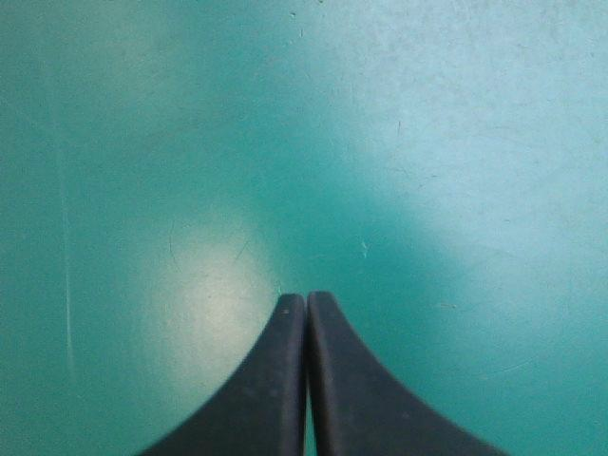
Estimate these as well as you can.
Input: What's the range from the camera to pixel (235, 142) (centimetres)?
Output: Roughly 27.6cm
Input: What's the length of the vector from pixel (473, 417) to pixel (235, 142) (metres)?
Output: Roughly 0.197m
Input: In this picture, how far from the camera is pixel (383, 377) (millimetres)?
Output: Roughly 79mm
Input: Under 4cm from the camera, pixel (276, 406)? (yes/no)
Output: No
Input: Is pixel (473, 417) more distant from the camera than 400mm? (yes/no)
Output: No
